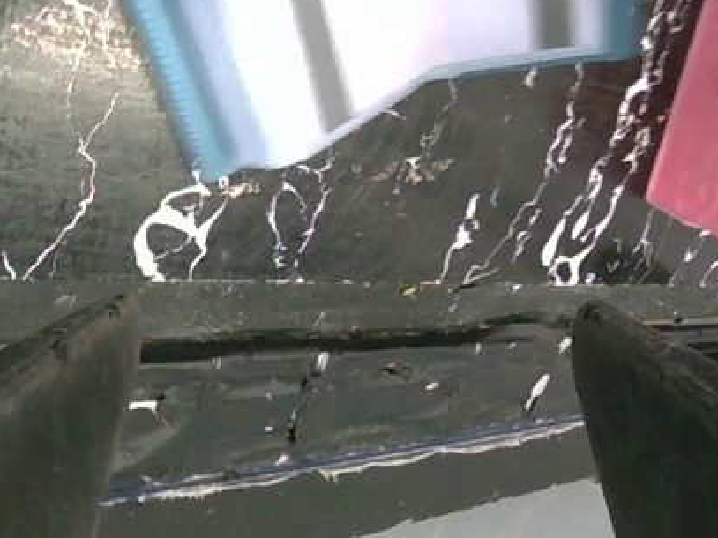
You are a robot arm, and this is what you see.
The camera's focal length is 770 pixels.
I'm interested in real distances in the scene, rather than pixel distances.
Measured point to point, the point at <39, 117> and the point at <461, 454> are 30 centimeters apart.
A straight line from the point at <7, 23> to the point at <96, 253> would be 8 centimeters long.
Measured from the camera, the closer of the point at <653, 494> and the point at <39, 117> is the point at <653, 494>.
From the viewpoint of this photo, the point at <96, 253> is 24 centimeters away.
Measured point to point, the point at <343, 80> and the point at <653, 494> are 17 centimeters apart.
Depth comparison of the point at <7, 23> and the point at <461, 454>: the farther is the point at <461, 454>.
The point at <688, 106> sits 36 centimeters from the camera.
